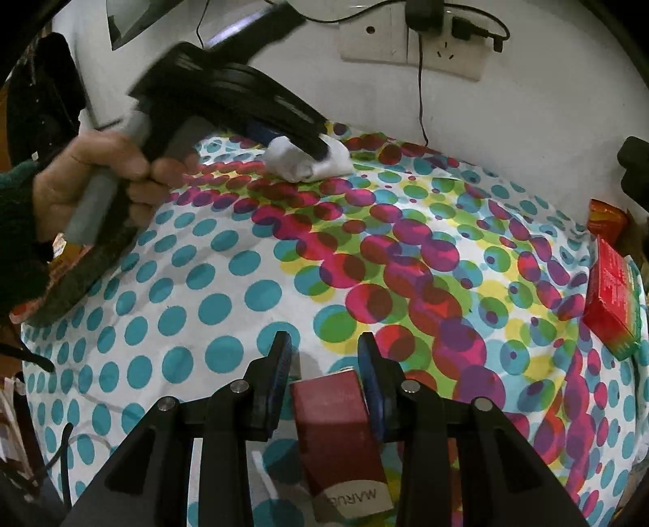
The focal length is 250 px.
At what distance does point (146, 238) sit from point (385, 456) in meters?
0.27

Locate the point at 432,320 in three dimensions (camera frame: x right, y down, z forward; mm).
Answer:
(63, 26, 135)

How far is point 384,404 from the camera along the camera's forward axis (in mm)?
71

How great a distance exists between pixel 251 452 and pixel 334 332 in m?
0.08

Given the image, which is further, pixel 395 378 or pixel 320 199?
pixel 320 199

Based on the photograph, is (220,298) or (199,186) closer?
(220,298)

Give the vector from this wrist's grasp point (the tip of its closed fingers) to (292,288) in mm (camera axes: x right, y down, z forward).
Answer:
(-21, -28, 27)

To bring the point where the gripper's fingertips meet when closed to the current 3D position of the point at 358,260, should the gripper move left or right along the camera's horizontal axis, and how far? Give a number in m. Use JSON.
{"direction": "right", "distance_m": 0.022}

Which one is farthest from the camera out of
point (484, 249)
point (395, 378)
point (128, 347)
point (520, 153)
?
point (520, 153)

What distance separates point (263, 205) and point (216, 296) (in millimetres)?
98

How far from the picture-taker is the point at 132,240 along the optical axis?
0.20 meters

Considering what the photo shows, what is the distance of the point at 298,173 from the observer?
0.720 ft

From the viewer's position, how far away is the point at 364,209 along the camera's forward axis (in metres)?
0.20

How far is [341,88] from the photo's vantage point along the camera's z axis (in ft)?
0.84

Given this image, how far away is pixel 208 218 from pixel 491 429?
246 mm

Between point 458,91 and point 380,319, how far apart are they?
0.26 m

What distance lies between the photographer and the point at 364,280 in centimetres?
15.7

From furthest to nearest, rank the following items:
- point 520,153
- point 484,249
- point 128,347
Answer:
point 520,153, point 484,249, point 128,347

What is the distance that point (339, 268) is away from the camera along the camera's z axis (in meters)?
0.16

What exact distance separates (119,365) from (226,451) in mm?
140

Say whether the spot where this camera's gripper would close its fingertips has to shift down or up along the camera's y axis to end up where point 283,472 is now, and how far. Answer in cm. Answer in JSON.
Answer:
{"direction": "down", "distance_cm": 5.6}

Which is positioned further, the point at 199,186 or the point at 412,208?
the point at 199,186

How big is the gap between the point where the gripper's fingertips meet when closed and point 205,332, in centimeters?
7.5

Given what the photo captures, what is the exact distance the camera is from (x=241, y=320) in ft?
0.47

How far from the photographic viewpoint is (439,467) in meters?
0.04

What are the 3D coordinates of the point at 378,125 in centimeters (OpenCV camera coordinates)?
(6.9, -19.3, 27.4)

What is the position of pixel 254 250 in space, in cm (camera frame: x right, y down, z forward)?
(-5.2, -1.9, 18.0)
